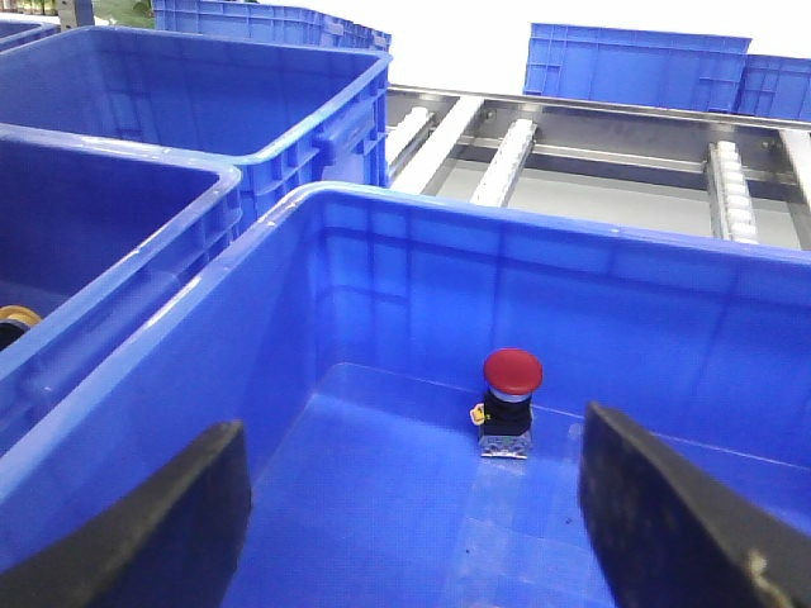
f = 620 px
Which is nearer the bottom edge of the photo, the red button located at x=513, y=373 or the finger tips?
The finger tips are nearer the bottom of the photo than the red button located at x=513, y=373.
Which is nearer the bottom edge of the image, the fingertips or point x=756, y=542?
Point x=756, y=542 is closer to the bottom edge than the fingertips.
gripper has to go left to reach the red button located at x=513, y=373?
no
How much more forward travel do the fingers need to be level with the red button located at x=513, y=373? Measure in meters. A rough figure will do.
I'd say 0.25 m.
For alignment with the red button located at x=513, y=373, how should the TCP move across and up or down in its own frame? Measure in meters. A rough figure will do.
The gripper should go 0.07 m to the right and 0.11 m down.
